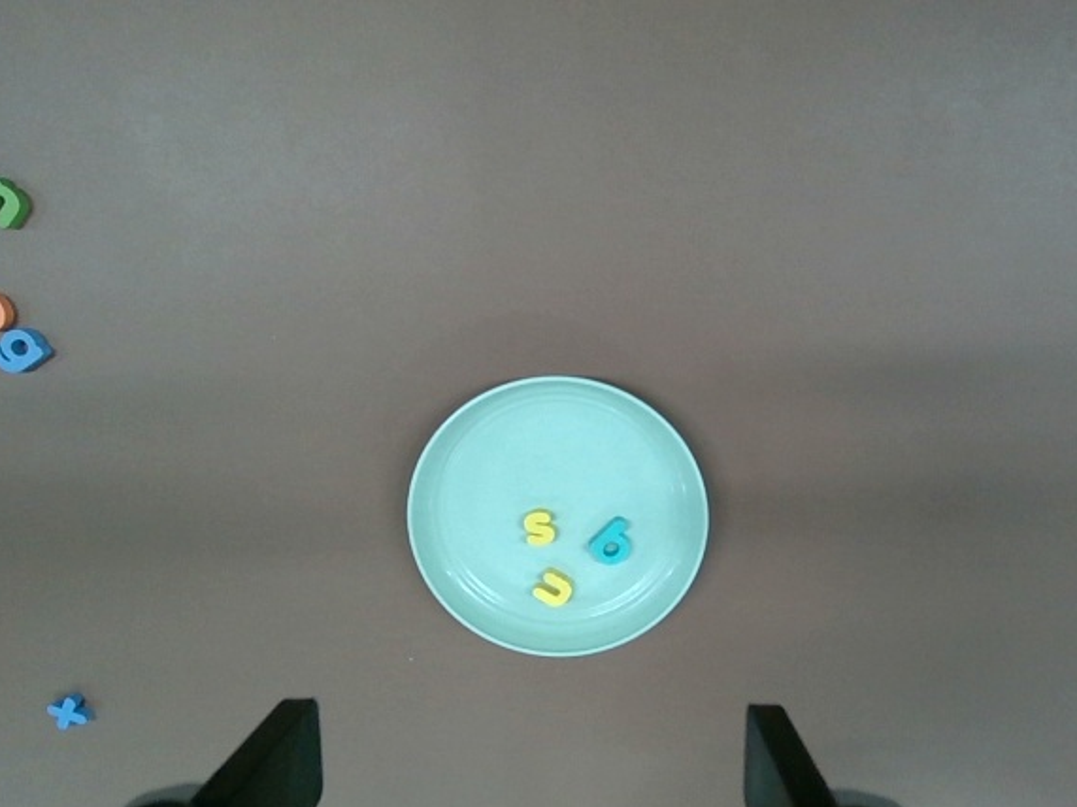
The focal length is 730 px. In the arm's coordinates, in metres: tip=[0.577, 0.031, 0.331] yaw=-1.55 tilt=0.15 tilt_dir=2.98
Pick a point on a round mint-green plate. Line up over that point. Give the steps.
Round mint-green plate: at (572, 447)
Where the gripper would land: (579, 415)
Gap right in the picture ≈ -0.004 m
Gap up in the picture ≈ -0.022 m
Picture right, in the arm's axes = (cos(yaw), sin(yaw)) = (cos(-1.55), sin(-1.55)) = (0.021, -1.000)
Picture up, in the arm's axes = (-sin(yaw), cos(yaw)) = (1.000, 0.021)
Move = gap right × picture right + gap up × picture up = -0.004 × (0.021, -1.000) + (-0.022) × (1.000, 0.021) = (-0.022, 0.004) m
New position = tip + move = (0.577, 0.031) + (-0.022, 0.004) = (0.555, 0.035) m
Length of the move = √((-0.022)² + 0.004²) = 0.022 m
Already lined up (within 0.02 m)? 0.022 ≥ 0.02, so no
